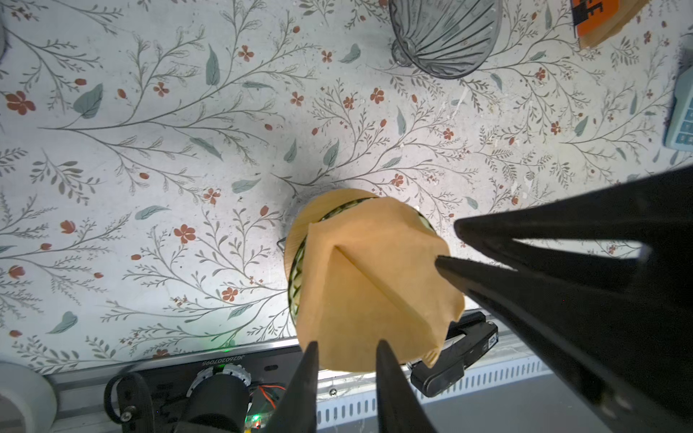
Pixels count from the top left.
### Camera-wise, the spot at (81, 334) or the spot at (493, 160), which is closer?
The spot at (81, 334).

### I'd like the distance from the camera to the spot at (546, 189). (Unit: centimetres) No need to be exact.
Around 37 centimeters.

### Camera-to-spot at (113, 310) range? (Unit: centimetres) No need to be exact.
Around 25 centimeters.

### what depth is the spot at (257, 81) at
(Unit: centimetres) No need to be exact.
Around 25 centimeters.

### camera to the spot at (112, 68) longer than camera to the spot at (373, 383)? True or false?
False.

### What's the distance between the spot at (373, 383) and the spot at (112, 68)? (Unit: centimetres) No need to be exact.
Around 44 centimeters.

